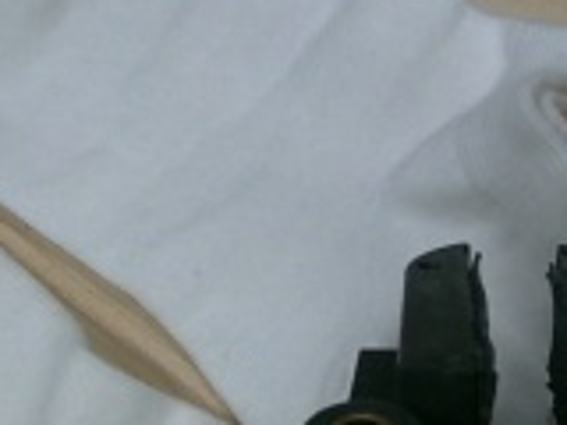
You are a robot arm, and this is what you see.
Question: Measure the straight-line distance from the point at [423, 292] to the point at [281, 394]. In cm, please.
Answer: 3.4 centimetres.

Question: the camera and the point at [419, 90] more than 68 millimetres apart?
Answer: Yes.

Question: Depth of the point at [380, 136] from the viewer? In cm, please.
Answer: 13.2 centimetres.

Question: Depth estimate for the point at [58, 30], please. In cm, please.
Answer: 17.1 centimetres.

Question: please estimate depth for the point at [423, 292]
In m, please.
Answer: 0.083 metres.

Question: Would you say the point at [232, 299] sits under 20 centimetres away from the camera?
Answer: Yes.

